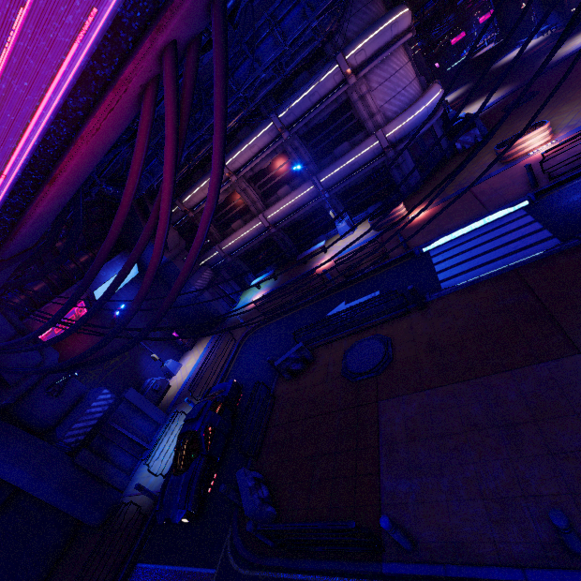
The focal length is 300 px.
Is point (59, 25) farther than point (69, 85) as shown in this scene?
No

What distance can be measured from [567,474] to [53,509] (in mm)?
19203

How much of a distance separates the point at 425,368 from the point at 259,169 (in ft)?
60.5

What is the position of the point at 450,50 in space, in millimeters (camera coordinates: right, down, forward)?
(31579, -47457, 59412)

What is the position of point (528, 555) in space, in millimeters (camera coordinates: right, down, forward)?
(3976, 4411, 4954)

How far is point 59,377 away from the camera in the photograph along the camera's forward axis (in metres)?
14.7

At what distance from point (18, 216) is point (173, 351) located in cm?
2219

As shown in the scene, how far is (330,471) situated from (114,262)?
66.7 feet

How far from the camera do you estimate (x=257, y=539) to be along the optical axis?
8147 millimetres

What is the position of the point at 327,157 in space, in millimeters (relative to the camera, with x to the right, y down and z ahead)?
(2543, -9075, 20581)

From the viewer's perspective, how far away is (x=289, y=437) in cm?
1030

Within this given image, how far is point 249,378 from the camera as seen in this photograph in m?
15.4

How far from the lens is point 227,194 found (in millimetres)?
23739

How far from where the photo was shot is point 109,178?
15186mm

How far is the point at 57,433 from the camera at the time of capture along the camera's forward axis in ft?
44.9

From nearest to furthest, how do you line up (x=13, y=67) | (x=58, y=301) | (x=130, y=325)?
(x=13, y=67), (x=58, y=301), (x=130, y=325)

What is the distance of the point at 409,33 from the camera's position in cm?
1760

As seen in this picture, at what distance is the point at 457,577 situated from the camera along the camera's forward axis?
5.28m

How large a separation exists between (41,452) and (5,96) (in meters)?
15.4

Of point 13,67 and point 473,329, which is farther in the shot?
point 473,329

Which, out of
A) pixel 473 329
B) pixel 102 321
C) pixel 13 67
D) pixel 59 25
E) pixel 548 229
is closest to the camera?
pixel 59 25

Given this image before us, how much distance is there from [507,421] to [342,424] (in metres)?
4.36

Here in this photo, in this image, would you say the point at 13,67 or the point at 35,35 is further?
the point at 13,67
